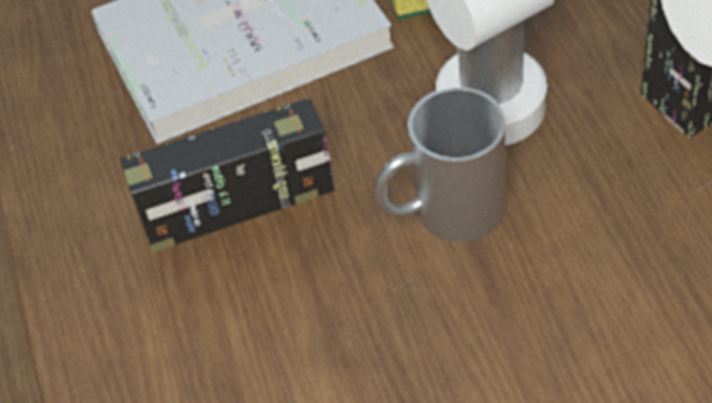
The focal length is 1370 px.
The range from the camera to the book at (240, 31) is 1.255 m.
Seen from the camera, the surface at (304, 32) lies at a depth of 1.246 m.
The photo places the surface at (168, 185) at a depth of 1.091 m.
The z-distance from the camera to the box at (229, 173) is 1.105 m.
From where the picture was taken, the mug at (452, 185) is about 1.065 m away.
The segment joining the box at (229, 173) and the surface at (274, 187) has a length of 0.048 m.
